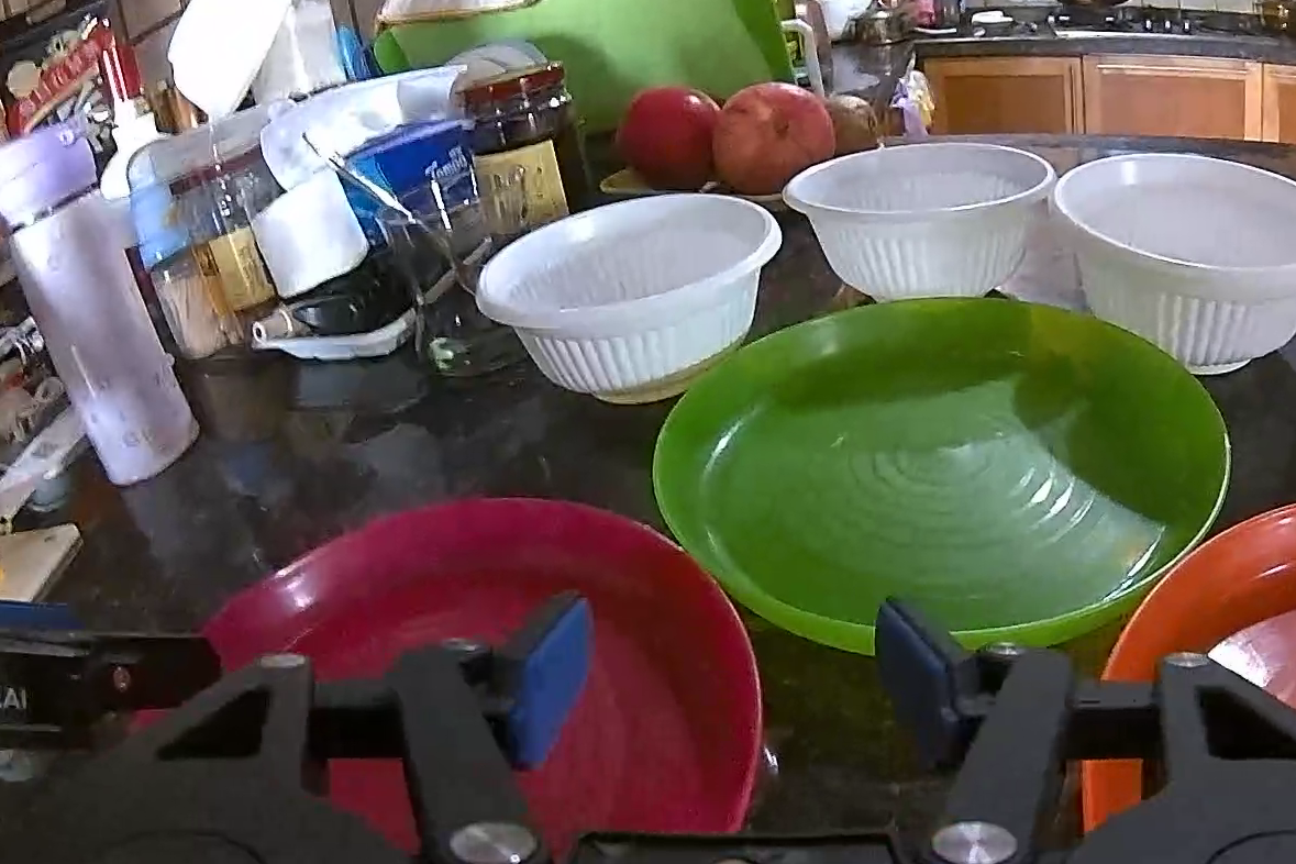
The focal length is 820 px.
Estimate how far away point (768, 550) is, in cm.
24.3
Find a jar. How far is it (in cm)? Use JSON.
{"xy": [527, 121], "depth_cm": 41.8}
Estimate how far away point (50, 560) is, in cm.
29.1
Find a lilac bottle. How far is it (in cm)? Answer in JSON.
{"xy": [74, 270], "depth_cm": 29.9}
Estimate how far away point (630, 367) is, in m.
0.303
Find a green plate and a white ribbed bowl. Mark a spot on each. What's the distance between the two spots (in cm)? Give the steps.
Green plate: at (1008, 468), depth ≈ 25.7 cm
White ribbed bowl: at (642, 320), depth ≈ 28.8 cm
Difference across the image ≈ 13.2 cm
Depth difference = 28.8 − 25.7 = 3.1 cm
Total distance = √(difference across the image² + depth difference²) = √(13.2² + 3.1²) = 13.6 cm
